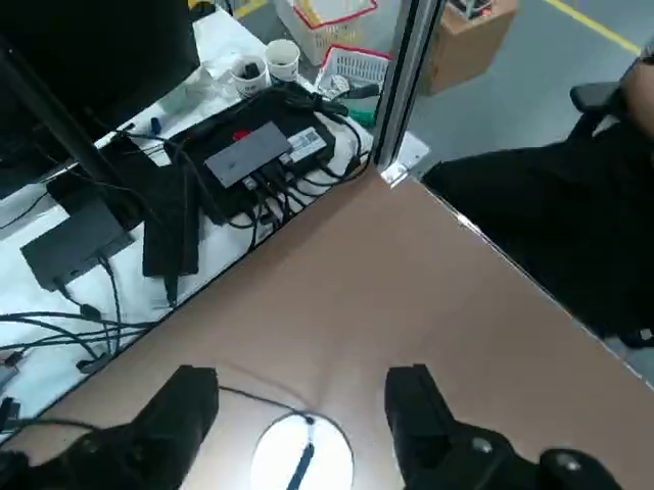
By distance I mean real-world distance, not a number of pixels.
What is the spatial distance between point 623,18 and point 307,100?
88.15 inches

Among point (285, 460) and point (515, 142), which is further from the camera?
point (515, 142)

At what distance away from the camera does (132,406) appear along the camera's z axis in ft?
1.86

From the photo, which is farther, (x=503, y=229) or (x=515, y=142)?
(x=515, y=142)

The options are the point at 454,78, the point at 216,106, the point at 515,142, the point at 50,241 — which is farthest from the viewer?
the point at 454,78

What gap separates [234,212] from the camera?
0.67 meters

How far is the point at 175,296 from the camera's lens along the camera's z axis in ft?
2.05

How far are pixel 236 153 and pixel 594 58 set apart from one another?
2055 mm

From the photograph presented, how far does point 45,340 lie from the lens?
587 mm

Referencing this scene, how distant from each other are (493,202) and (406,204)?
359mm

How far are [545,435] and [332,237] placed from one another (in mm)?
439

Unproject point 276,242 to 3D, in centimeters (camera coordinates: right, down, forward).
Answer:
(-9.2, -1.2, 67.5)

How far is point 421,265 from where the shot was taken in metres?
0.67

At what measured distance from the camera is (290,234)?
2.237 ft

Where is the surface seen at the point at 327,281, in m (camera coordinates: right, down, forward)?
(-0.004, 0.053, 0.651)

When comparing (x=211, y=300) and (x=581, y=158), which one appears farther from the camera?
(x=581, y=158)

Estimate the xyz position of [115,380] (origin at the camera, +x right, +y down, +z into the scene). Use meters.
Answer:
(-0.316, 0.194, 0.579)

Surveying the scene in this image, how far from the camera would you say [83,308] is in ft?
1.98

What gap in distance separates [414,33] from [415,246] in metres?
0.33

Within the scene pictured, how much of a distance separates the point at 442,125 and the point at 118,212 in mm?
1426

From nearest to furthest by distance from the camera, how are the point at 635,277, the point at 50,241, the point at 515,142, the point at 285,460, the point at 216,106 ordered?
the point at 285,460 → the point at 50,241 → the point at 216,106 → the point at 635,277 → the point at 515,142

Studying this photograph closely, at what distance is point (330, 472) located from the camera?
54.0cm

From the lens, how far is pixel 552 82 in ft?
6.01
